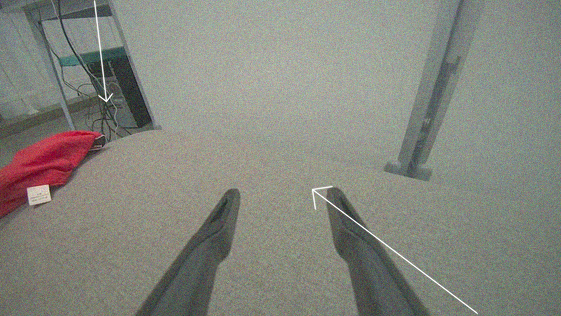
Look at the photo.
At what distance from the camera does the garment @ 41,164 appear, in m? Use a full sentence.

Seen from the camera, the garment @ 41,164 lies at a depth of 0.334 m.

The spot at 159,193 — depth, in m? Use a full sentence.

The spot at 159,193 appears at a camera distance of 0.307 m.

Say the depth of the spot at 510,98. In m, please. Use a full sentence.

The depth at the spot at 510,98 is 0.423 m.

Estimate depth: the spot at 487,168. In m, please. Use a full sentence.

The spot at 487,168 is at a depth of 0.510 m.

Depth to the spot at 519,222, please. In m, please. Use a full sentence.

The estimated depth of the spot at 519,222 from the camera is 0.241 m.

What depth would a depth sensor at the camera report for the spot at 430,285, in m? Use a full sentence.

The spot at 430,285 is at a depth of 0.181 m.

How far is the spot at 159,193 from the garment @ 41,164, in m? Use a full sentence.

The real-world distance between the spot at 159,193 and the garment @ 41,164 is approximately 0.217 m.

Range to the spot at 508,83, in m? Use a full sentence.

The distance from the camera to the spot at 508,83 is 0.413 m.

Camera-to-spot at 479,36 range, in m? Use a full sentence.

The spot at 479,36 lies at roughly 0.400 m from the camera.

